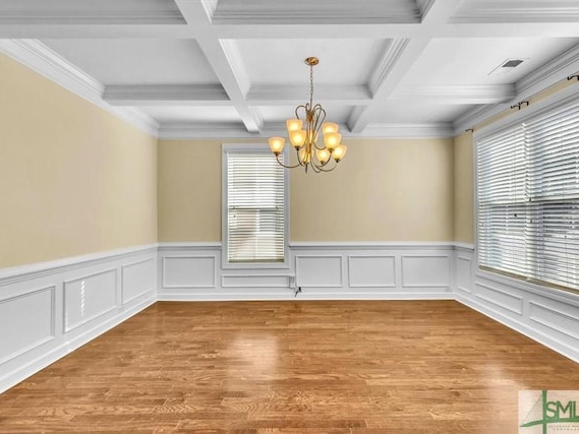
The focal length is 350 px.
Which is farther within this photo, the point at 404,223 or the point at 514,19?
the point at 404,223

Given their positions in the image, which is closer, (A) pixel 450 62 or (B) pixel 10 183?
(B) pixel 10 183

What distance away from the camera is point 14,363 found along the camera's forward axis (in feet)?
8.82

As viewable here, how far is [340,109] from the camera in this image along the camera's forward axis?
455cm

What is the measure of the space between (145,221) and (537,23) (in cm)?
474

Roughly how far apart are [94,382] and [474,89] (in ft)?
15.1

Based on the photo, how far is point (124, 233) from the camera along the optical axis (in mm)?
4361

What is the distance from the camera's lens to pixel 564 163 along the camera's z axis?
3130mm

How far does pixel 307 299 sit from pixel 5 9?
14.8 feet

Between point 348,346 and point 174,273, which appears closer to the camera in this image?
point 348,346

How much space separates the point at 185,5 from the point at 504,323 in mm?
4441

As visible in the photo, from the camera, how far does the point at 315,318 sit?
4.30 meters

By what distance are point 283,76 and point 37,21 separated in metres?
2.03

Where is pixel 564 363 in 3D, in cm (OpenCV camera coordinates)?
(236, 126, 292)

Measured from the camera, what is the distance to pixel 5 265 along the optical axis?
260cm

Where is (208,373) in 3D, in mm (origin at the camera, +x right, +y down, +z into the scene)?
(-655, 1266, 2809)

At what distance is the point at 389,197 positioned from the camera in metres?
5.33

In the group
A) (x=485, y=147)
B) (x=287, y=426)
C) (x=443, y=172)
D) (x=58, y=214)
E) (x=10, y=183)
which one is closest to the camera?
(x=287, y=426)

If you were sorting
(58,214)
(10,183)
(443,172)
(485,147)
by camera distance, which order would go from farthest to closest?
(443,172) > (485,147) > (58,214) > (10,183)

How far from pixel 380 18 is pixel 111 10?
1.79 metres

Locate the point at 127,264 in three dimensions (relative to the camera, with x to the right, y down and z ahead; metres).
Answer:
(-2.04, 0.61, 4.43)

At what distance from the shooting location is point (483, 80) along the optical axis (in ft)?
12.0

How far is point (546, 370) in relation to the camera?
9.14 feet
